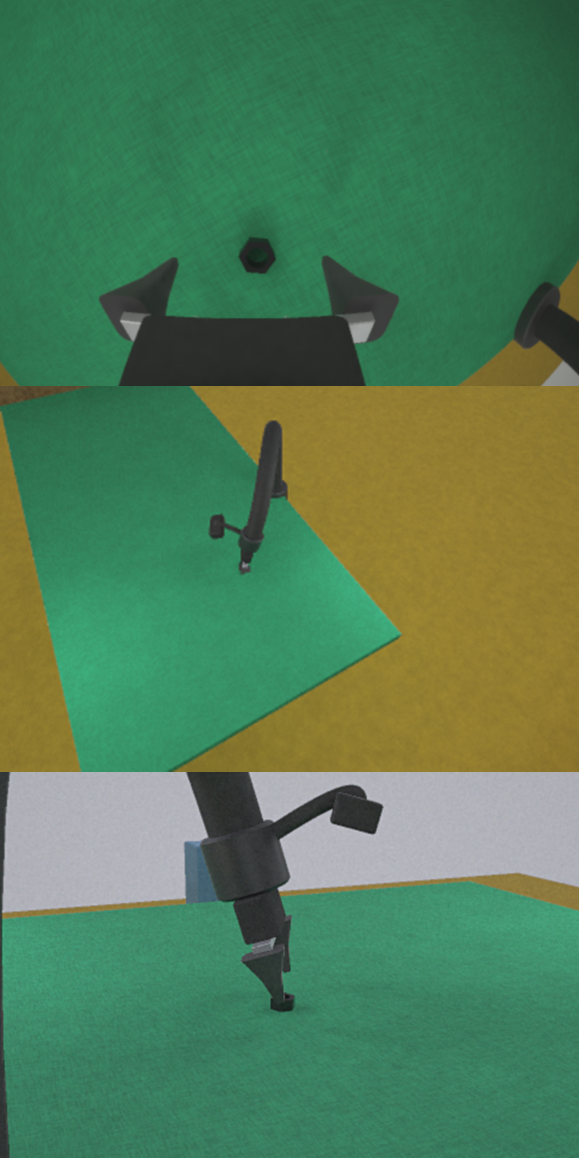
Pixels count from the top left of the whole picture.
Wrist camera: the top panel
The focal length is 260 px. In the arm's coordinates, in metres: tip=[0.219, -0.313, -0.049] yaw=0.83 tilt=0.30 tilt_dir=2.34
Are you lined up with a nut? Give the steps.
Nut: pixel (253, 265)
Going straight down, the gripper lands at: (250, 251)
Offset right in the picture ≈ 0.002 m
Offset up in the picture ≈ -0.006 m
Picture right, in the arm's axes = (cos(yaw), sin(yaw)) = (cos(0.83), sin(0.83)) = (0.675, 0.738)
Picture up, in the arm's axes = (-sin(yaw), cos(yaw)) = (-0.738, 0.675)
Move = offset right × picture right + offset up × picture up = 0.002 × (0.675, 0.738) + (-0.006) × (-0.738, 0.675) = (0.006, -0.003) m
Target = tip + move = (0.219, -0.313) + (0.006, -0.003) = (0.225, -0.316) m
Distance to move = √(0.006² + (-0.003)²) = 0.007 m
Lined up (within 0.02 m)? 0.007 < 0.02, so yes
